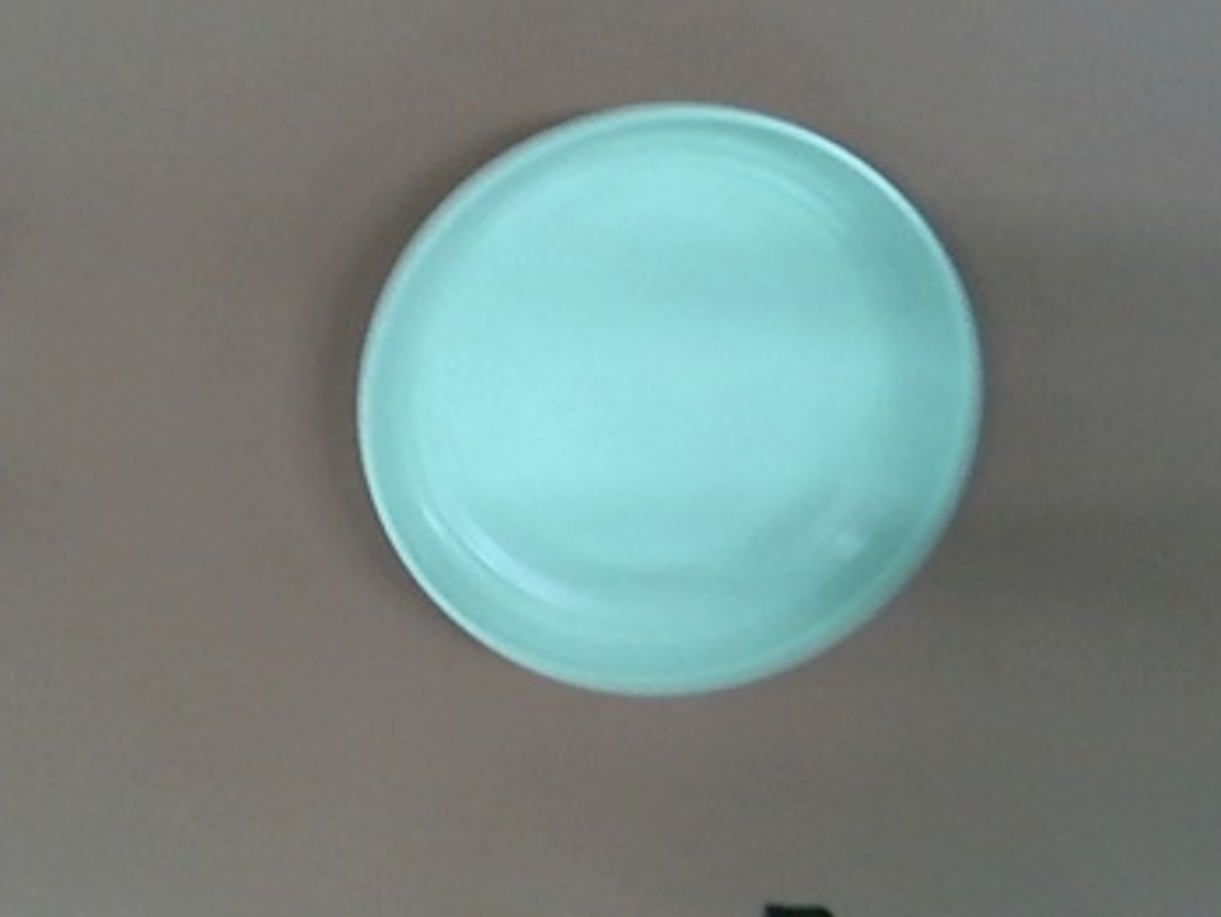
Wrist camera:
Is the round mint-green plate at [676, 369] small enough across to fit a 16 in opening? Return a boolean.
true
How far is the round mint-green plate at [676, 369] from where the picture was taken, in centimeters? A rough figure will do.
Approximately 45 cm.
